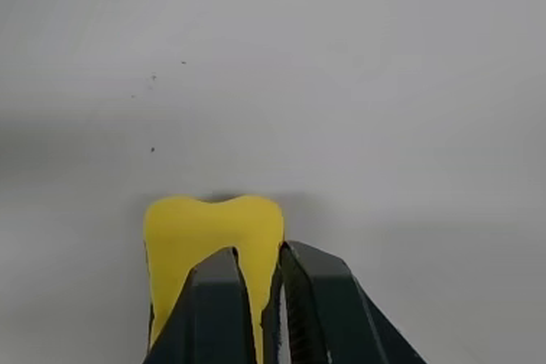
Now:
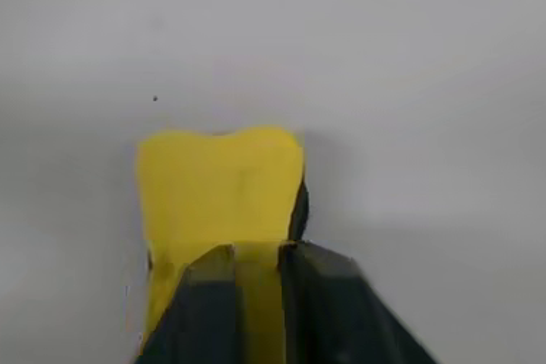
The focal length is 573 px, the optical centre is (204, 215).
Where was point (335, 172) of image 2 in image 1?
[310, 220]
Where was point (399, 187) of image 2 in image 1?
[364, 236]
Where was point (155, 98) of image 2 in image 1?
[154, 144]
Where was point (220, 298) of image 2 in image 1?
on the gripper
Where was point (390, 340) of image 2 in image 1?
on the gripper
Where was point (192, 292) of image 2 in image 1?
on the gripper
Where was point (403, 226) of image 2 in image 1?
[366, 271]
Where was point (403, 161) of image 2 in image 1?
[370, 213]
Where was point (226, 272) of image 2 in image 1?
on the gripper
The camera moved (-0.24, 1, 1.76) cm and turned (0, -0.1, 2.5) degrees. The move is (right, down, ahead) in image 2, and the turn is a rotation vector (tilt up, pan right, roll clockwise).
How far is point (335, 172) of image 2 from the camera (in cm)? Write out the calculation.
Match in image 1: (310, 220)
Lens distortion: small
Corrected for the turn = (310, 220) rotated by (0, 0.1, -2.5) degrees = (311, 215)
Parallax in y = 215 − 172 = 43 px
Pixels from centre = 215 − 215 = 0 px
Depth = (focal length × move down − pixels from centre × move ahead) ÷ parallax = (573 × 1 − 0 × 1.76) ÷ 43 = (573 − 0) ÷ 43 = 573 ÷ 43 = 13.3 cm
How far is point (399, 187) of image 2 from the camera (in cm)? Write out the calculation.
Match in image 1: (364, 236)
Lens distortion: small
Corrected for the turn = (364, 236) rotated by (0, 0.1, -2.5) degrees = (366, 229)
Parallax in y = 229 − 187 = 42 px
Pixels from centre = 229 − 215 = 14 px
Depth = (focal length × move down − pixels from centre × move ahead) ÷ parallax = (573 × 1 − 14 × 1.76) ÷ 42 = (573 − 24.64) ÷ 42 = 548.36 ÷ 42 = 13.1 cm
